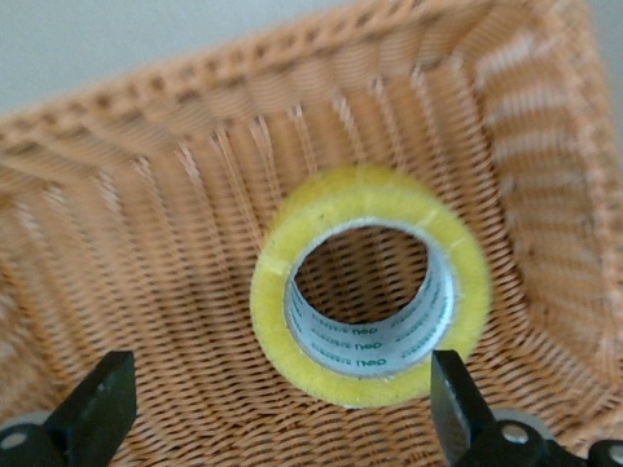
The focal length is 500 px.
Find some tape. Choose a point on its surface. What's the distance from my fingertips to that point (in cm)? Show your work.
Where the fingertips would meet: at (284, 362), depth ≈ 16.4 cm
Tape: at (356, 366), depth ≈ 24.8 cm
Ahead = object depth - fingertip depth = 24.8 - 16.4 = 8.4 cm
Right of the fingertips ≈ 3.0 cm
Down from the fingertips ≈ 3.4 cm
Straight-line distance = sqrt(ahead^2 + right^2 + down^2) = sqrt(8.4^2 + 3.0^2 + 3.4^2) = 9.5 cm
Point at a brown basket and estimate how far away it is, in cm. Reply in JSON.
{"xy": [83, 225], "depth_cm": 26.8}
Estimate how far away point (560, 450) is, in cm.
10.5
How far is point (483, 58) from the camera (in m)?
0.252
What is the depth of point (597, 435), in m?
0.245
